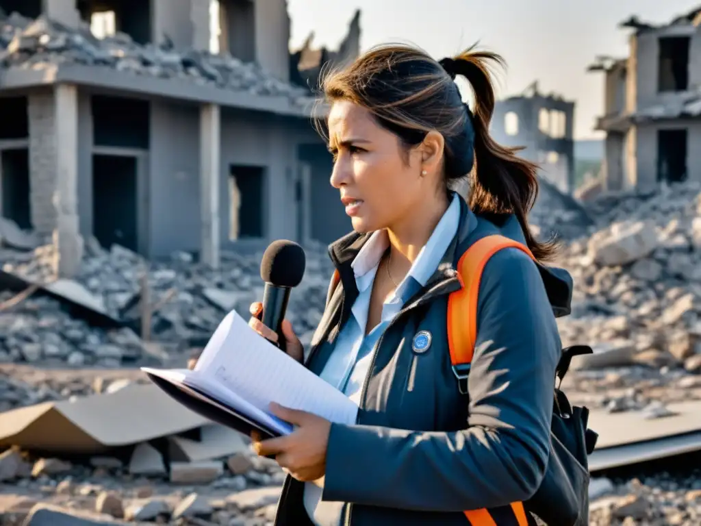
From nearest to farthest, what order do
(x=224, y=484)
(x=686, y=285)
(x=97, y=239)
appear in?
(x=224, y=484)
(x=686, y=285)
(x=97, y=239)

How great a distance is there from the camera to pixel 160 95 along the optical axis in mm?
14594

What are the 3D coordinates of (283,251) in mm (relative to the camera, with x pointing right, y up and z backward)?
(-178, 30, -2355)

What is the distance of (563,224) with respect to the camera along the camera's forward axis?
88.5 ft

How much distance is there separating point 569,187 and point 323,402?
3833 centimetres

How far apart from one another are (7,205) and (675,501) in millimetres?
13684

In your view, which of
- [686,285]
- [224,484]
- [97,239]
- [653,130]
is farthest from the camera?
[653,130]

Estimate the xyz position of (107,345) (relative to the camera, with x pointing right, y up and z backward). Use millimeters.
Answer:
(-2964, -1005, -10734)

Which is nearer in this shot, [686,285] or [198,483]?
[198,483]

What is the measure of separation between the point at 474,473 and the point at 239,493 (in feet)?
12.7

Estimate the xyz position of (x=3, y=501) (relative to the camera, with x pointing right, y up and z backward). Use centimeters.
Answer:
(-186, -128, -473)

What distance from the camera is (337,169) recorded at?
1863 millimetres

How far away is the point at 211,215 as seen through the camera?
51.2ft

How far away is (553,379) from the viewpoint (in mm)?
1672

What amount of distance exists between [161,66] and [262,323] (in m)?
13.3

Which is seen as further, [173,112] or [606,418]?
[173,112]

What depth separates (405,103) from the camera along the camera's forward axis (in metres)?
1.80

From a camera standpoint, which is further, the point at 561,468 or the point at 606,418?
the point at 606,418

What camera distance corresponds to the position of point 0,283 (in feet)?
38.0

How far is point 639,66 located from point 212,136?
17.2m

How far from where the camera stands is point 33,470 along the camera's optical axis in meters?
5.61

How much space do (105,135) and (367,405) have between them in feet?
51.2

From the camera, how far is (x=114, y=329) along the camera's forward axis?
11445 millimetres
